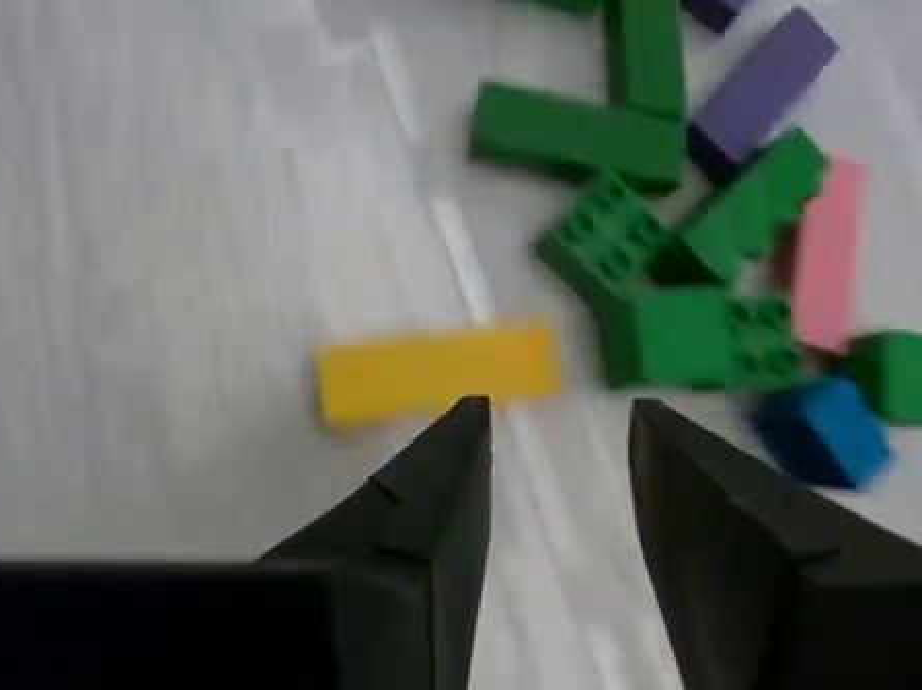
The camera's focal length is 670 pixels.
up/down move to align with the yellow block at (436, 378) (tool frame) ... Down 3.2 cm
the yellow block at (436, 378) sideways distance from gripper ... Left 2.8 cm
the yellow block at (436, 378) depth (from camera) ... 20.3 cm
